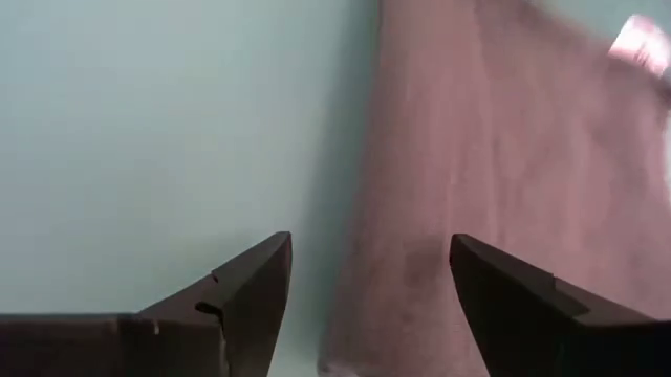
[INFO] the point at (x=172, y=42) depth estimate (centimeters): 16.2
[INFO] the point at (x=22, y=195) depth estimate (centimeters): 12.2
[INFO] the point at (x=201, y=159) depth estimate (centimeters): 15.4
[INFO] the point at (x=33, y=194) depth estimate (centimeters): 12.4
